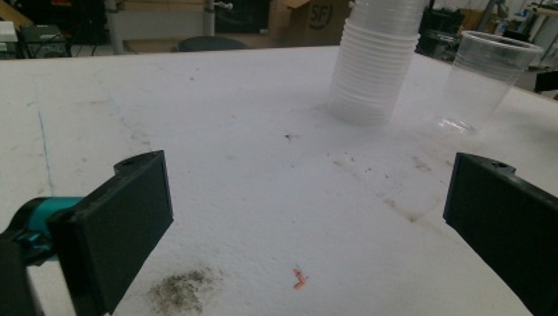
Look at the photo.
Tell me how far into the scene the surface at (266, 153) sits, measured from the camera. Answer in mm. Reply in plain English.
The camera is 231mm from the surface at (266, 153).
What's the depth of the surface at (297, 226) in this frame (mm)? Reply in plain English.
Somewhere near 172mm.
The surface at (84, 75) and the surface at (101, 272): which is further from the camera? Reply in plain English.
the surface at (84, 75)
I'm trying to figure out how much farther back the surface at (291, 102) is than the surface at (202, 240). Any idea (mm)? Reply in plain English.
Something like 165mm.
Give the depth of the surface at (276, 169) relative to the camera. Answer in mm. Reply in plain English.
216mm or so.
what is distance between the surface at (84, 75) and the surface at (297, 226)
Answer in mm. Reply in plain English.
It's about 284mm.
